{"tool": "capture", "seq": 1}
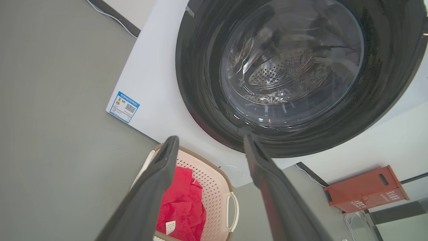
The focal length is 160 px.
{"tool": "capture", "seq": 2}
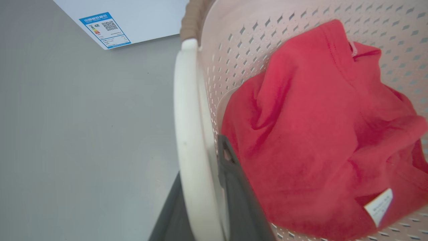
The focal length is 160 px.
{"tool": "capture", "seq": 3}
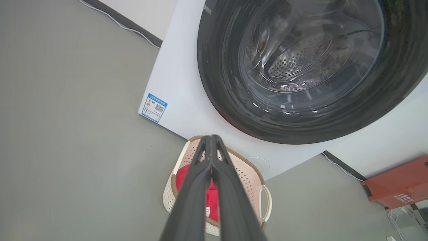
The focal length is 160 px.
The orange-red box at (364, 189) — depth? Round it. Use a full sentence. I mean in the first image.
From the look of it, the orange-red box at (364, 189) is 142 centimeters from the camera.
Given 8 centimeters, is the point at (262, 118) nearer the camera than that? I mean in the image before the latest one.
nope
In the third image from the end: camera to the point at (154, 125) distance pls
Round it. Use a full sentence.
The point at (154, 125) lies at roughly 57 centimeters from the camera.
